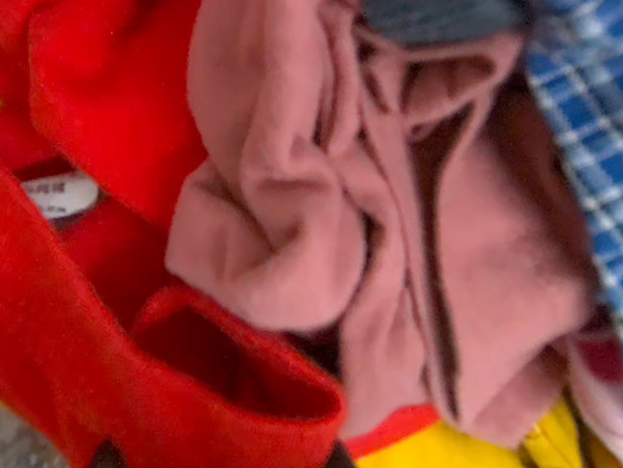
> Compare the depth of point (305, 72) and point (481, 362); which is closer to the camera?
point (305, 72)
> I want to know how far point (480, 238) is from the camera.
0.091 m
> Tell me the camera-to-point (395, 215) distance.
0.084 m
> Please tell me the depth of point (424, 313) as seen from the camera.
0.095 m
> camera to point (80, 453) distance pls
0.094 m
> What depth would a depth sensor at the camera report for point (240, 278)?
0.076 m
